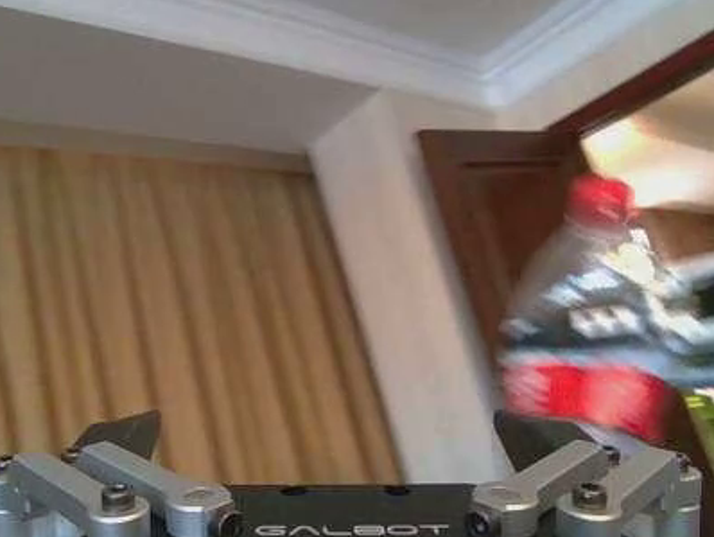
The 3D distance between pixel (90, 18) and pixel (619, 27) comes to 1.94 meters.
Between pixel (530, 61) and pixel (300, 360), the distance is 1.58 meters.
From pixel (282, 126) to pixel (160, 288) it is 0.76 meters.
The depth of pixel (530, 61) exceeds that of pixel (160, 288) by 0.41 meters.
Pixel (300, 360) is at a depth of 2.95 meters.
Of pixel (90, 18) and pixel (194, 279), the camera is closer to pixel (90, 18).
